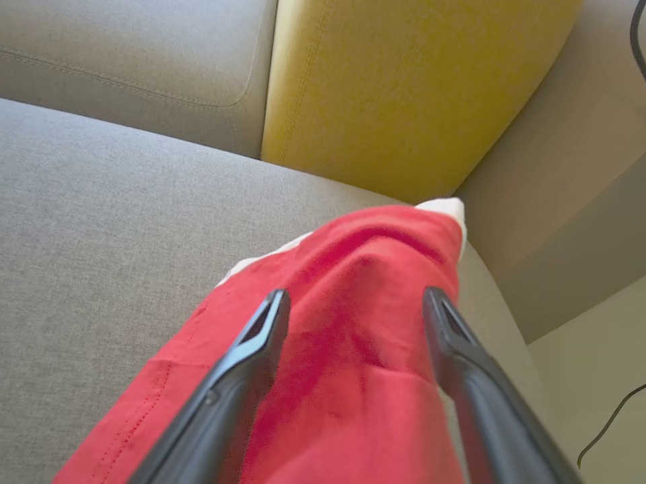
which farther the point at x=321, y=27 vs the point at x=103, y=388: point at x=321, y=27
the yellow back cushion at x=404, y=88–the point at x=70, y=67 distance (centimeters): 41.0
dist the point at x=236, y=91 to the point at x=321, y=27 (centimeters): 17.6
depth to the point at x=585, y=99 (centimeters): 37.8
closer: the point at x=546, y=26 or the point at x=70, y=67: point at x=546, y=26
